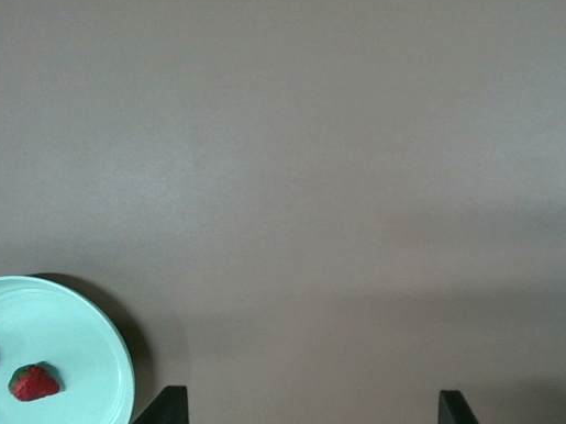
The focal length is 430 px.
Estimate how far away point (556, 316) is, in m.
0.395
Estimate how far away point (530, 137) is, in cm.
37.3
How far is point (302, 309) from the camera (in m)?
0.396
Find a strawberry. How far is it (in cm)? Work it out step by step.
Position in the image: (34, 380)
Opposite edges: (28, 367), (38, 397)
Size in pixels = sqrt((38 - 28)^2 + (397 - 367)^2) = 32 px
Real size: about 2.9 cm
Depth = focal length * real size / size in pixels = 430 * 2.9 / 32 = 39.0 cm
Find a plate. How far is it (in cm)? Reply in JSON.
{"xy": [74, 326], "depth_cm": 39.8}
